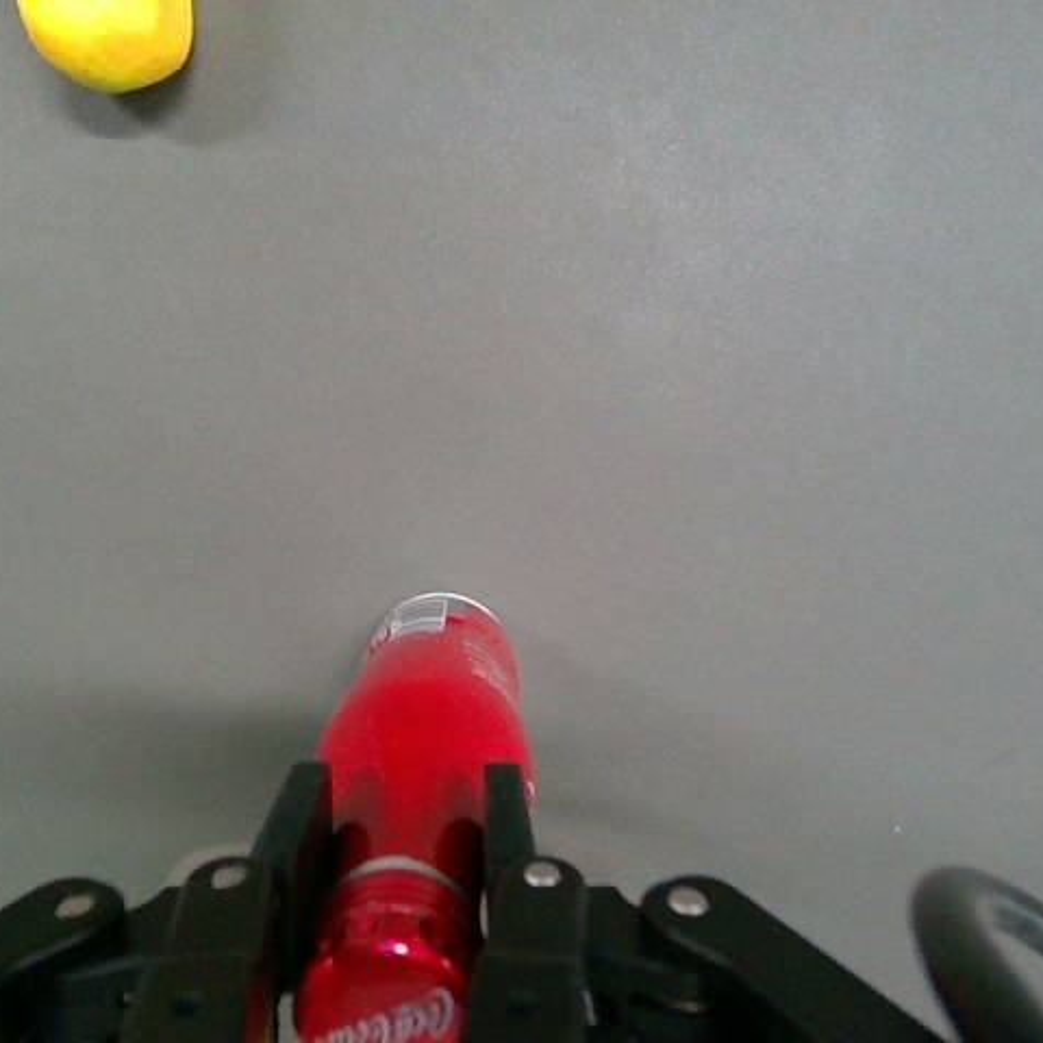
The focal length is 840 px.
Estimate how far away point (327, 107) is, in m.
0.280
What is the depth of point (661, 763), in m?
0.302
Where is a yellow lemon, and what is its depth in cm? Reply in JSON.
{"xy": [116, 44], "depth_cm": 24.8}
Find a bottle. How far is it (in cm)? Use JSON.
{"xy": [429, 715], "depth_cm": 16.5}
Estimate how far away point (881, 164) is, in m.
0.279
